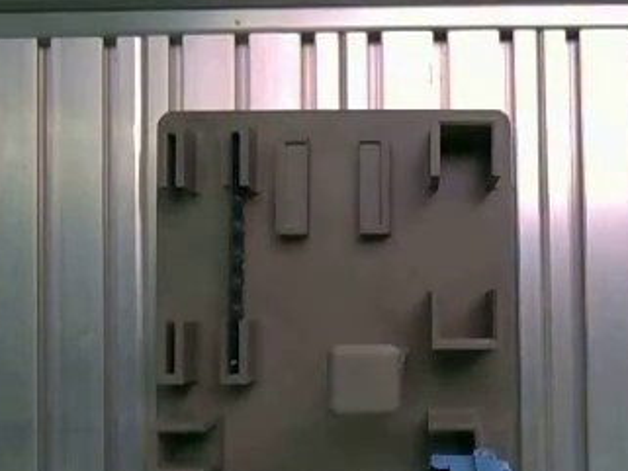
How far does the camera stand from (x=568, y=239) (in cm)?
44.3

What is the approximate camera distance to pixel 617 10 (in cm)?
45.4

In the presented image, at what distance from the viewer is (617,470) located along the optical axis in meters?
0.424

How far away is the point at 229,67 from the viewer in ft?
1.587

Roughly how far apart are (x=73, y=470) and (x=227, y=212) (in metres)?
0.177

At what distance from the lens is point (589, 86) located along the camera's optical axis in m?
0.452

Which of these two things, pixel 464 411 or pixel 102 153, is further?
pixel 102 153

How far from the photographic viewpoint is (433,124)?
41.6cm

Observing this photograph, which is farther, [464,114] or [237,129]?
[237,129]

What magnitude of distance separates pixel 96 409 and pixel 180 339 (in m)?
0.075

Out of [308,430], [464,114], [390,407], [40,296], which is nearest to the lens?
[390,407]

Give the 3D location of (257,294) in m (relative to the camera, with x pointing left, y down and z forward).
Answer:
(0.032, 0.034, 0.456)

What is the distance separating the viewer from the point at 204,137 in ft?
1.540

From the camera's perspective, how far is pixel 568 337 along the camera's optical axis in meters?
0.436

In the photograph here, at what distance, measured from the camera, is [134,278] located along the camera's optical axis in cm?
47.7

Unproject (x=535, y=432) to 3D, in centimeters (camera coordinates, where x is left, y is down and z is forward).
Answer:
(-12.9, 11.5, 43.3)

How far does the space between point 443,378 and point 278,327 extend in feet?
0.326

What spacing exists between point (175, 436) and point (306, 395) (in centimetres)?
7.5

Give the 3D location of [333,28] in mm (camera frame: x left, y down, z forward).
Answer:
(-13, -123, 477)

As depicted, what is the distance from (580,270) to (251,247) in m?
0.193

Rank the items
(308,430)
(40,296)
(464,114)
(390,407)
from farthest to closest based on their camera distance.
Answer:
(40,296), (308,430), (464,114), (390,407)

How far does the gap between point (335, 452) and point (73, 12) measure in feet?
0.998

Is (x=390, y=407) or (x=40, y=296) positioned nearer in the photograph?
(x=390, y=407)
